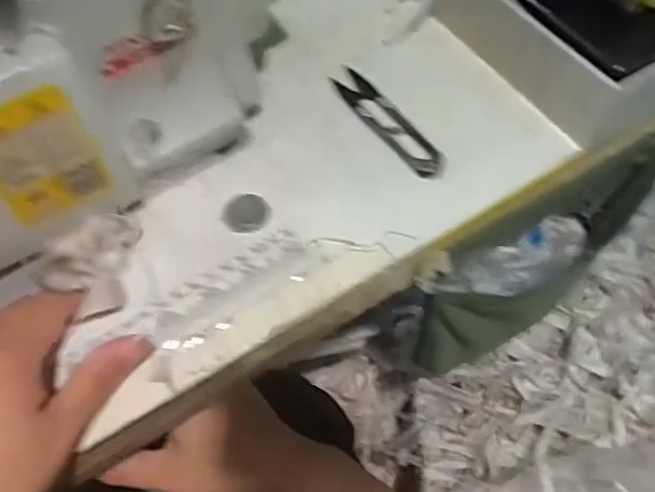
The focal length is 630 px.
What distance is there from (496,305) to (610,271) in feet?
1.335

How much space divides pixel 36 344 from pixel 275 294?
0.387 feet

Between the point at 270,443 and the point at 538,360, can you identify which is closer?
the point at 270,443

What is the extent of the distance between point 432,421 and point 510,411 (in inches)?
3.65

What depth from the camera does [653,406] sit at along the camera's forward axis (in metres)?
0.602

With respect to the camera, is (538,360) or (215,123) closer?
(215,123)

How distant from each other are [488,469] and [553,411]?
91 mm

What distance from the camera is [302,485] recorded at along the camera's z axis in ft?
1.165

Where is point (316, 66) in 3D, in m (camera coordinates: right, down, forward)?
(-0.008, -0.118, 0.416)

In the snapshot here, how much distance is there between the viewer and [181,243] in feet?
1.168

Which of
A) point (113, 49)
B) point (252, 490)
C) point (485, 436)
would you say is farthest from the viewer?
point (485, 436)

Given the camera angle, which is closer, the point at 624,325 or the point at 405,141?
the point at 405,141

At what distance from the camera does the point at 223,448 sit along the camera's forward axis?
357mm

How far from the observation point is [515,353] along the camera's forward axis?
693 mm

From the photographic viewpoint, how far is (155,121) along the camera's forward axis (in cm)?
35.5

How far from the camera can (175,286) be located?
0.343 m

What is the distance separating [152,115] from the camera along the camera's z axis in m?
0.353

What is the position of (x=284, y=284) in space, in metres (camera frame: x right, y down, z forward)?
(-0.023, 0.021, 0.342)

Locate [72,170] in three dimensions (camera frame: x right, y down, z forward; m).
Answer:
(-0.127, -0.038, 0.315)

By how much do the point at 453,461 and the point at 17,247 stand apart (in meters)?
0.516

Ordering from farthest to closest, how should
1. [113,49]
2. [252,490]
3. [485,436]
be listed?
1. [485,436]
2. [252,490]
3. [113,49]

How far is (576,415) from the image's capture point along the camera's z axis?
2.121 feet
